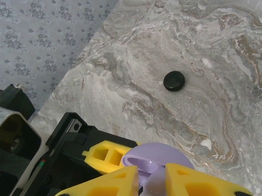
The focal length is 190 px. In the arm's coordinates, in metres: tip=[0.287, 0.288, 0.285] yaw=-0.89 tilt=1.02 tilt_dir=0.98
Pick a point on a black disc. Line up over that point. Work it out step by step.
Black disc: at (173, 80)
Going straight down, the gripper lands at: (159, 175)
Gap right in the picture: about -0.054 m (measured parallel to the ground, though from here the point appears right of the landing spot)
Gap up in the picture: about 0.226 m
Picture right, in the arm's axes = (cos(yaw), sin(yaw)) = (cos(-0.89), sin(-0.89)) = (0.629, -0.777)
Picture up, in the arm's axes = (-sin(yaw), cos(yaw)) = (0.777, 0.629)
Move = gap right * picture right + gap up * picture up = -0.054 * (0.629, -0.777) + 0.226 * (0.777, 0.629) = (0.142, 0.184) m
Target = tip + move = (0.287, 0.288) + (0.142, 0.184) = (0.429, 0.472) m
Distance to move = sqrt(0.142^2 + 0.184^2) = 0.232 m
Lined up already (within 0.02 m)? 0.232 >= 0.02, so no
